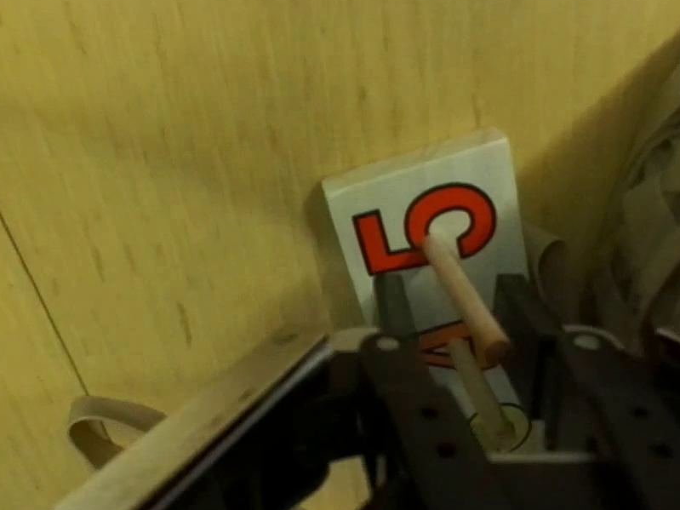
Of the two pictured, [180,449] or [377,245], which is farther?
[377,245]

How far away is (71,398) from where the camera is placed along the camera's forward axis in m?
0.21

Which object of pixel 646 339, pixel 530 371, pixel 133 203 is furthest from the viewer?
pixel 133 203

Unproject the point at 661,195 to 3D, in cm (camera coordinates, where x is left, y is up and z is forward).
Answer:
(-8.2, 1.5, 15.9)

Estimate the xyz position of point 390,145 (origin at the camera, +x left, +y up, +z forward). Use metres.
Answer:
(-0.014, 0.031, 0.178)

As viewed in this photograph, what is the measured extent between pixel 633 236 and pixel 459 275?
0.157 ft

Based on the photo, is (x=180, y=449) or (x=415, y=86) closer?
(x=180, y=449)

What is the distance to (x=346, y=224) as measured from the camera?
0.585 feet

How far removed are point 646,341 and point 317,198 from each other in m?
0.10

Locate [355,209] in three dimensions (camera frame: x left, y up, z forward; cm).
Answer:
(-0.4, 1.3, 17.6)

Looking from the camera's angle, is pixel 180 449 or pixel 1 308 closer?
pixel 180 449

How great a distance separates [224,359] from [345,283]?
0.162ft

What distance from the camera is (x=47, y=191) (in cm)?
17.5

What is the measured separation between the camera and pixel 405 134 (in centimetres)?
17.7

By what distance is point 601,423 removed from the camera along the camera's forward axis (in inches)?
3.79

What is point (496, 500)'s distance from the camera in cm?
7.8

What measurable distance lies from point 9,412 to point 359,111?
15.4 centimetres

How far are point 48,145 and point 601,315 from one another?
0.545 ft

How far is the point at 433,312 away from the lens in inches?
5.85

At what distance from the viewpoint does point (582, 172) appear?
0.19 metres

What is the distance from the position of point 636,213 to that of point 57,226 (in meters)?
0.16

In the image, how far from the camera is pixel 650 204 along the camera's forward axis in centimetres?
16.2

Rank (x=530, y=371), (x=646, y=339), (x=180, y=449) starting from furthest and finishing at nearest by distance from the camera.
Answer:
(x=646, y=339), (x=530, y=371), (x=180, y=449)
